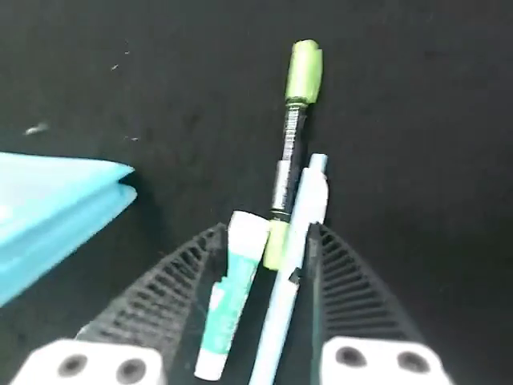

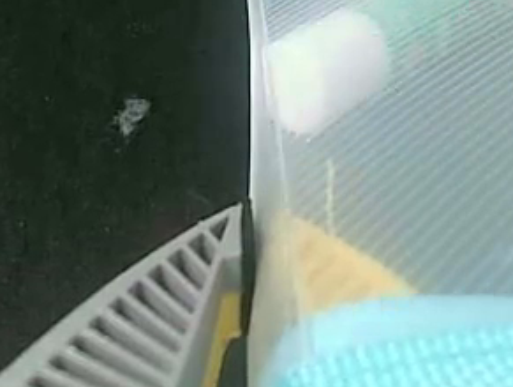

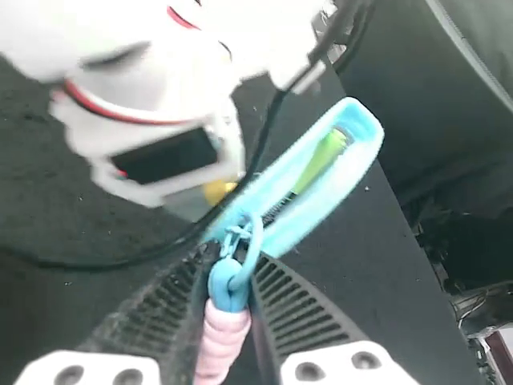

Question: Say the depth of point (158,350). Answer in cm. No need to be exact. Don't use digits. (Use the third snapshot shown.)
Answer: eight centimetres

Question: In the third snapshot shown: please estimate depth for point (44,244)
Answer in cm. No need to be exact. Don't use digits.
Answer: twenty-seven centimetres

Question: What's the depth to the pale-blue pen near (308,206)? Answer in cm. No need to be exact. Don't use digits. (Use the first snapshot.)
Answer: nineteen centimetres

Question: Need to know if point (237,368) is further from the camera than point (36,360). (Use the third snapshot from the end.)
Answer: yes

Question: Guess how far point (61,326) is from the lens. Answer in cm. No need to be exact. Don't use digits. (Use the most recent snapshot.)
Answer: twenty-six centimetres

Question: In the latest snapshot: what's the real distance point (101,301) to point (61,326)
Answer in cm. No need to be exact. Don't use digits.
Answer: three centimetres

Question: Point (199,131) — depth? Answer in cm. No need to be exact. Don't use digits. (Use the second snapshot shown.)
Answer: twenty-eight centimetres

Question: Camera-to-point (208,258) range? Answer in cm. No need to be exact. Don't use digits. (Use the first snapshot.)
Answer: twelve centimetres

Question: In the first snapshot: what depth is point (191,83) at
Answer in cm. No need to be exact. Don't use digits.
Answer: twenty-three centimetres

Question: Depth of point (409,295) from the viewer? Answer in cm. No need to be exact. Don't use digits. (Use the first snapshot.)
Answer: eighteen centimetres

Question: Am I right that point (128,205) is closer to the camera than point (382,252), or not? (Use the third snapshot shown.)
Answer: yes

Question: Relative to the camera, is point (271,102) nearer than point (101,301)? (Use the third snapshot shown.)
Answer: no

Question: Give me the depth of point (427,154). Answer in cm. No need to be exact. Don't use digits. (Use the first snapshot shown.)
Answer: twenty centimetres

